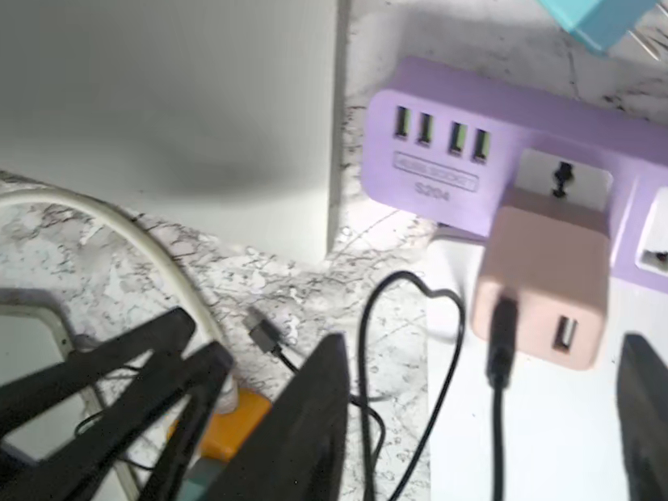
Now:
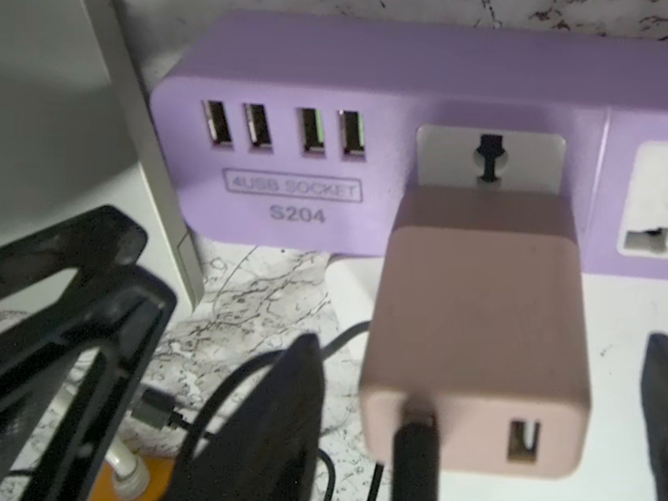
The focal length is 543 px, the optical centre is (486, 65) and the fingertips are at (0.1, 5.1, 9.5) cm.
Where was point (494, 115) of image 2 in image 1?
[570, 150]
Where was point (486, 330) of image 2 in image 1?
[551, 266]
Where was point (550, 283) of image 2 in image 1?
[592, 255]
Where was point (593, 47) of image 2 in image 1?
[638, 124]
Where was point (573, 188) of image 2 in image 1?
[612, 209]
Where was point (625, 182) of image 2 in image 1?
[646, 213]
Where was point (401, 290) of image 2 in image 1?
[502, 237]
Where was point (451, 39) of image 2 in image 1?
[548, 101]
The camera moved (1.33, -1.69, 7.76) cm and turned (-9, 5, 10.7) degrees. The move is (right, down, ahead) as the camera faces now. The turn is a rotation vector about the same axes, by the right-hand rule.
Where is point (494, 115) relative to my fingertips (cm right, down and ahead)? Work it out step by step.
Same point in image 1: (570, 150)
Lens distortion: small, but non-square pixels can throw off triangulation
Depth by eye ≈ 11.8 cm
Right of the camera = (x - centre x) * depth / focal length = (494 - 486) * 11.8 / 543 = 0.2 cm
Down from the camera = (y - centre y) * depth / focal length = (115 - 65) * 11.8 / 543 = 1.1 cm
Offset = (right, down, depth) - fingertips = (0.2, 1.1, 11.8) - (0.1, 5.1, 9.5) = (0.1, -4.0, 2.3) cm
Between the fingers? no
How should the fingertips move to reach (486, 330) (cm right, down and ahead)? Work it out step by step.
Same point in image 1: (551, 266)
Lens distortion: small
With the camera's turn undone = (551, 266) rotated by (9, -5, -10.7) degrees = (528, 162)
Disparity in y = 162 - 330 = -168 px
Pixels from centre = 162 - 65 = 97 px
Depth = (focal length * move down - pixels from centre * move ahead) / disparity = (543 * (-1.69) - 97 * 7.76) / (-168) = (-917.67 - 752.72) / (-168) = -1670.39 / (-168) = 9.9 cm
Right of the camera ≈ 0.0 cm
Down from the camera ≈ 4.5 cm
Offset = (right, down, depth) - fingertips = (0.0, 4.5, 9.9) - (0.1, 5.1, 9.5) = (-0.1, -0.6, 0.4) cm
Between the fingers? maybe
